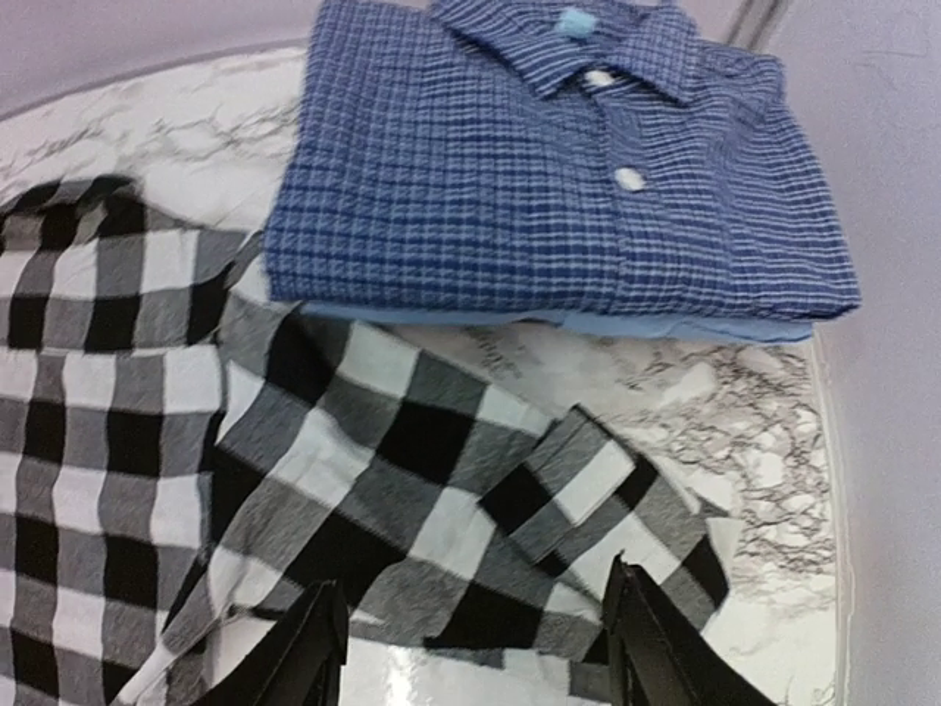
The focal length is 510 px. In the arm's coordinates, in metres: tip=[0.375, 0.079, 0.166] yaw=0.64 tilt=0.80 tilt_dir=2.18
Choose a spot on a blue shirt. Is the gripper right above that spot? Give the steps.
Blue shirt: at (560, 162)
Where the gripper would land: (453, 560)
Gap right in the picture ≈ 0.047 m
Gap up in the picture ≈ 0.166 m
Picture right, in the arm's axes = (cos(yaw), sin(yaw)) = (cos(0.64), sin(0.64)) = (0.802, 0.597)
Picture up, in the arm's axes = (-sin(yaw), cos(yaw)) = (-0.597, 0.802)
Move = gap right · picture right + gap up · picture up = 0.047 · (0.802, 0.597) + 0.166 · (-0.597, 0.802) = (-0.061, 0.161) m
Goal = tip + move = (0.375, 0.079) + (-0.061, 0.161) = (0.314, 0.240) m
Length of the move = √((-0.061)² + 0.161²) = 0.172 m
Lined up (within 0.02 m)? 0.172 ≥ 0.02, so no
